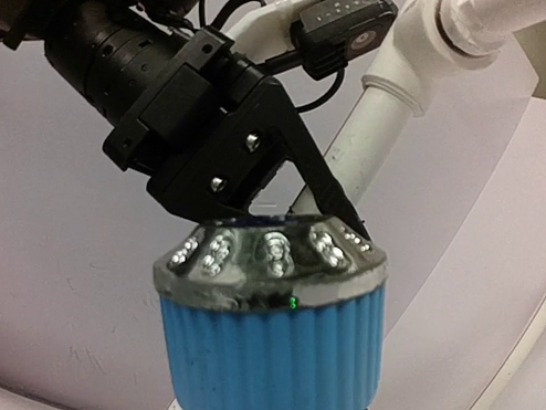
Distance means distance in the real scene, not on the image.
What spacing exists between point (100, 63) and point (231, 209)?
0.103m

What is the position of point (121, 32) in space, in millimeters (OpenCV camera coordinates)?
(-78, -88, 171)

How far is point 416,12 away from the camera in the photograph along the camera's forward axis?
12.6 cm

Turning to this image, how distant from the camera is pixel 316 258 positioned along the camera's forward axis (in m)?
0.055

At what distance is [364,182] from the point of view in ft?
0.517

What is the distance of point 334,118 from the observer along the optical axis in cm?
51.3

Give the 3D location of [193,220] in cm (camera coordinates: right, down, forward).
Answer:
(-3.0, 0.6, 14.5)

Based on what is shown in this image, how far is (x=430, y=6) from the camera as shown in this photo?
11.9 centimetres

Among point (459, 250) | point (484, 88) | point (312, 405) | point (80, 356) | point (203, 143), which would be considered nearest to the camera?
point (312, 405)

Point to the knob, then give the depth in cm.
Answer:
(273, 356), 5.1 cm

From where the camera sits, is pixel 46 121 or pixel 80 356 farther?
pixel 80 356

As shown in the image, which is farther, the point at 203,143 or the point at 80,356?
the point at 80,356

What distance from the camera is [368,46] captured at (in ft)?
0.598

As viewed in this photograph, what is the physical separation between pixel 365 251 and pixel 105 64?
0.535ft

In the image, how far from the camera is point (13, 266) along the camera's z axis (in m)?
0.431

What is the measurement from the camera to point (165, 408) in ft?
1.934

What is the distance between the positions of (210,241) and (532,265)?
2.101 feet

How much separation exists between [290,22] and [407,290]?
2.035 ft
